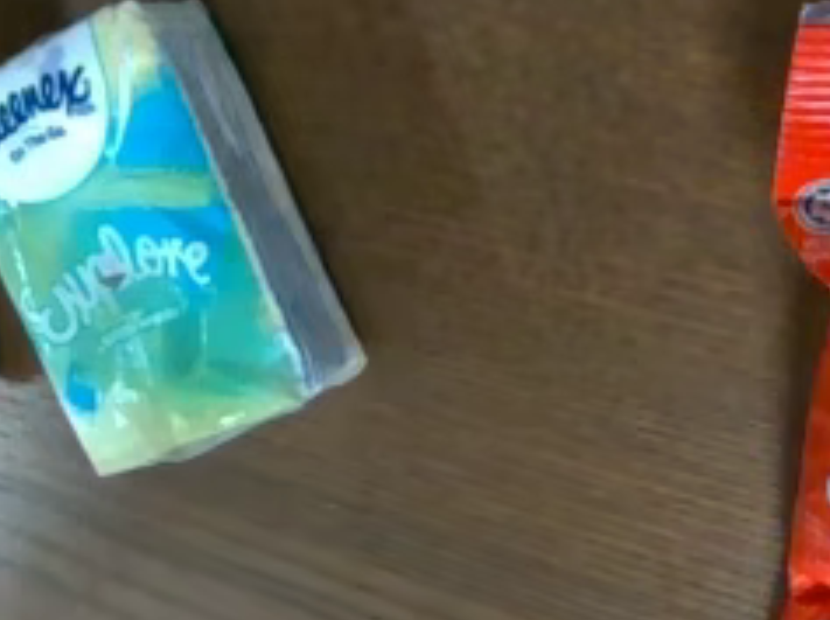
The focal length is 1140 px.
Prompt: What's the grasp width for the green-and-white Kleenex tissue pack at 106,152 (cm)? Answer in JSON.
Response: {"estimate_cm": 5}

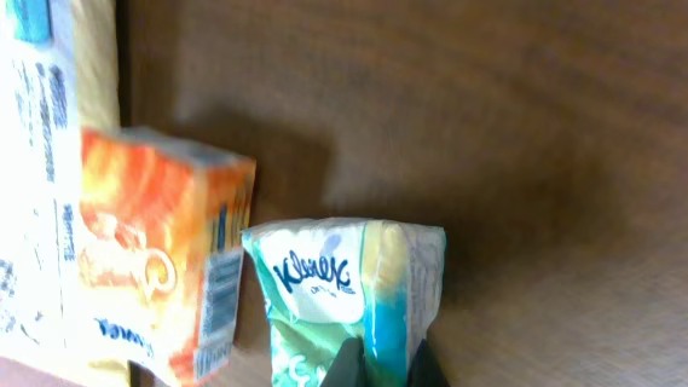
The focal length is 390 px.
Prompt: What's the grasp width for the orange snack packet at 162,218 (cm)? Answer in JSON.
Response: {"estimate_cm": 5}

